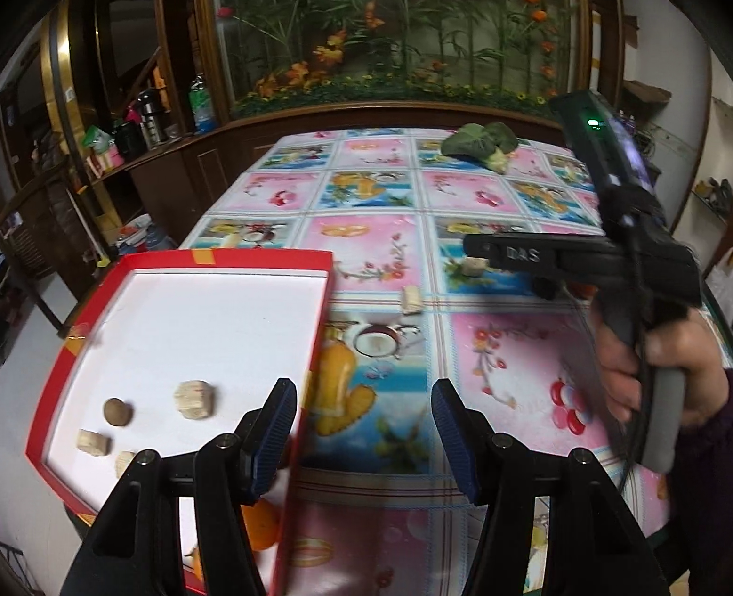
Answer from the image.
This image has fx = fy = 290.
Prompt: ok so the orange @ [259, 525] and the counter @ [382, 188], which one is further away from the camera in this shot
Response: The counter, I'd say.

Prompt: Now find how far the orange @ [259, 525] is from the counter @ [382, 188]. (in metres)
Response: Roughly 0.404 m.

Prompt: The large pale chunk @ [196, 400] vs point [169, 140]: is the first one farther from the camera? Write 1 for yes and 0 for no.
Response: 0

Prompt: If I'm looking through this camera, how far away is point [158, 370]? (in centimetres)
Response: Close to 18.8 cm.

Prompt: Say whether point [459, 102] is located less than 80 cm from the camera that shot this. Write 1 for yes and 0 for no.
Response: 0

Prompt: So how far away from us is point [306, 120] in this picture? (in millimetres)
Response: Estimated at 1136 mm.

